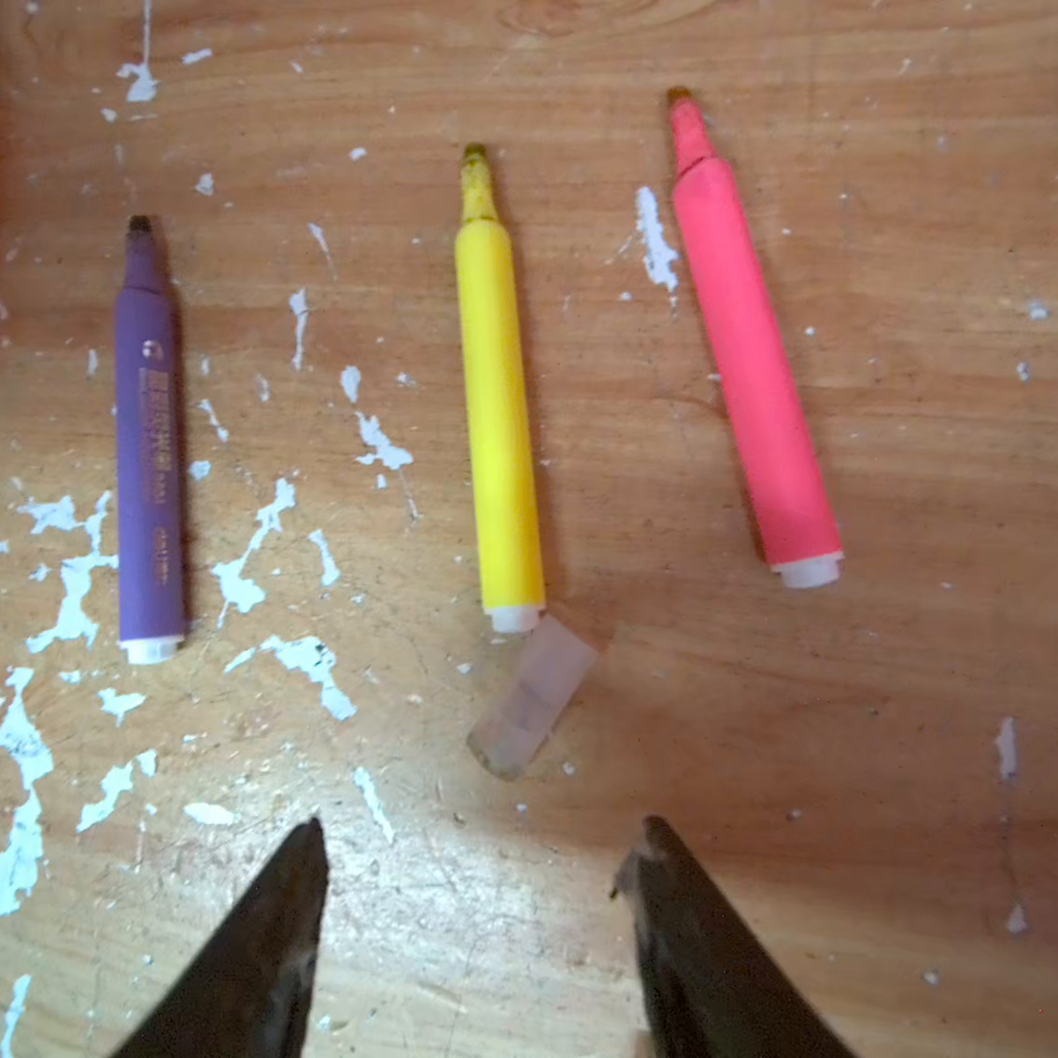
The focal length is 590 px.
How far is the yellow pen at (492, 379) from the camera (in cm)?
14.6
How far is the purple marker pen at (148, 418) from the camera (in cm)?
16.3
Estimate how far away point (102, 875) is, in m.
0.165
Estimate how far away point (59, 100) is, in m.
0.200
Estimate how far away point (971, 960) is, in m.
0.128
